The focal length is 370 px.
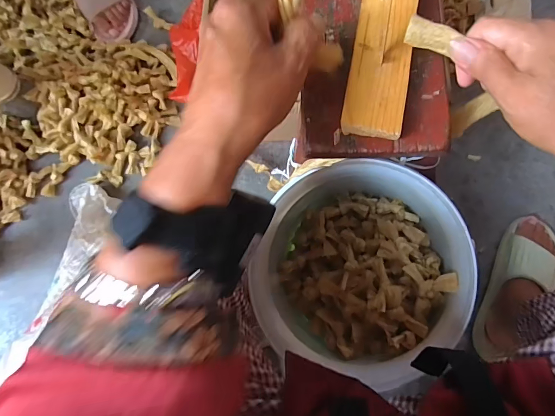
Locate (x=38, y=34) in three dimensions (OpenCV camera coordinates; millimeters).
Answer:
(-505, -383, 856)

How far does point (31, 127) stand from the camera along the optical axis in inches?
32.55

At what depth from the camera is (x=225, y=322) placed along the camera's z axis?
22.9 cm

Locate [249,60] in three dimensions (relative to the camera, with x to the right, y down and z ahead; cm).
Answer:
(-1.4, -8.0, 19.6)

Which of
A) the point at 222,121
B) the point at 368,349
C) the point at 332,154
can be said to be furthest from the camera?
the point at 368,349

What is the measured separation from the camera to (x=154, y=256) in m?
0.195

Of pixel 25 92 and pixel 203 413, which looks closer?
pixel 203 413

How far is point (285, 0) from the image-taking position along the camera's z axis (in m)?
0.219

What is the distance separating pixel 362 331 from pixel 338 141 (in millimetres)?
324

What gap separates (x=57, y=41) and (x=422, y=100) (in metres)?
0.863

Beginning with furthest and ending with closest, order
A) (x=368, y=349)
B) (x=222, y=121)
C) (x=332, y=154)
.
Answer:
1. (x=368, y=349)
2. (x=332, y=154)
3. (x=222, y=121)

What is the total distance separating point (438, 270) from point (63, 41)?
2.882ft

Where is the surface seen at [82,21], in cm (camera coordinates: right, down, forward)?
(-41.1, -40.8, 83.6)

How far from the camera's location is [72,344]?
194mm

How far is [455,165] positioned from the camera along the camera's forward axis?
2.144 ft

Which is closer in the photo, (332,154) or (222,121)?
(222,121)

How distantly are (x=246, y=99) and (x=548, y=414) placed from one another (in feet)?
1.098

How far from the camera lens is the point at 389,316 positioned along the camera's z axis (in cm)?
47.0

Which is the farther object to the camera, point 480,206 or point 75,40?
point 75,40

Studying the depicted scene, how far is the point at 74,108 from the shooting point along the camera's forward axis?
78.0cm

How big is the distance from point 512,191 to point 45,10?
104.6 centimetres

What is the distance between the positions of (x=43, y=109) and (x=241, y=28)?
0.759m

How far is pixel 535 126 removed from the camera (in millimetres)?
194
